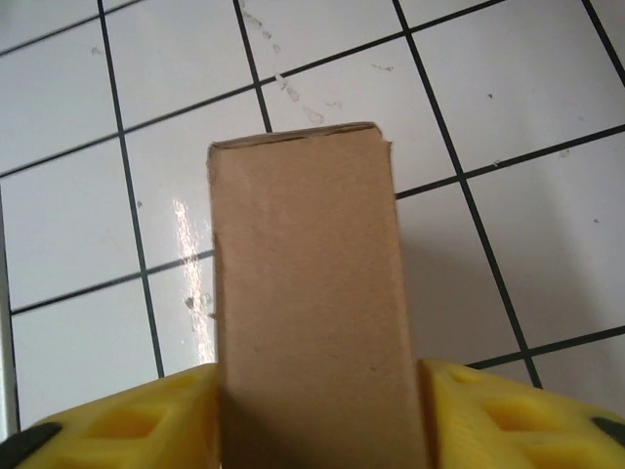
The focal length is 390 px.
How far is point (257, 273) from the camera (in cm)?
8.1
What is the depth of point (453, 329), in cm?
20.5
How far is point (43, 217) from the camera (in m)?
0.260
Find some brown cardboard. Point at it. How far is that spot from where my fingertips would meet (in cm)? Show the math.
Where the fingertips would meet: at (320, 381), depth: about 9.3 cm
Brown cardboard: at (317, 376), depth: about 7.6 cm
Ahead = object depth - fingertip depth = 7.6 - 9.3 = -1.7 cm
Right of the fingertips: about -0.1 cm
Down from the fingertips: about -0.7 cm
Total distance = sqrt(ahead^2 + right^2 + down^2) = sqrt((-1.7)^2 + (-0.1)^2 + (-0.7)^2) = 1.8 cm
